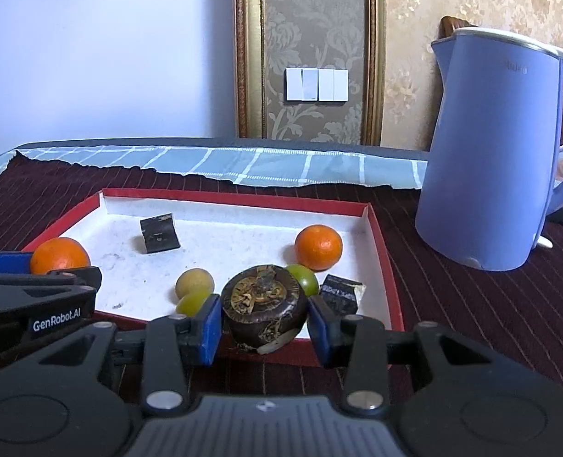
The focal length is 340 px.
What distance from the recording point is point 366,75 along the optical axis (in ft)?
2.83

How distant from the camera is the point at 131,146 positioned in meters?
0.66

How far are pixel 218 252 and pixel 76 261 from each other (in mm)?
153

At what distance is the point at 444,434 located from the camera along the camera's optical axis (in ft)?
0.15

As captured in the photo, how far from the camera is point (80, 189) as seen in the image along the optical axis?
45.3 centimetres

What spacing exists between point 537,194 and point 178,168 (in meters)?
0.50

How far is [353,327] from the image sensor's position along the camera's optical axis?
0.317 ft

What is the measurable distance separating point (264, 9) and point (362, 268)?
2.467 feet

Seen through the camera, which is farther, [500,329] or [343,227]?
[343,227]

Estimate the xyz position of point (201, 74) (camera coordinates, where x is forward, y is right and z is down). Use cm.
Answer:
(89.1, -22.6, -43.8)

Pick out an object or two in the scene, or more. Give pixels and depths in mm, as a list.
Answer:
- blue kettle (496, 148): 261 mm
- dark brown fruit (263, 304): 132 mm

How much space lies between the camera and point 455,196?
0.30 m

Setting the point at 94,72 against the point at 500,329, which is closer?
the point at 500,329

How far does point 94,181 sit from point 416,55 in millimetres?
939

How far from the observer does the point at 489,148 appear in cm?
26.5

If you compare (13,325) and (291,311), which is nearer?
(13,325)

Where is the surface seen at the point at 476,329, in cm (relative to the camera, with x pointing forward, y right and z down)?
(23.1, 15.4, 8.0)

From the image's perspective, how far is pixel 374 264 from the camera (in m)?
0.29
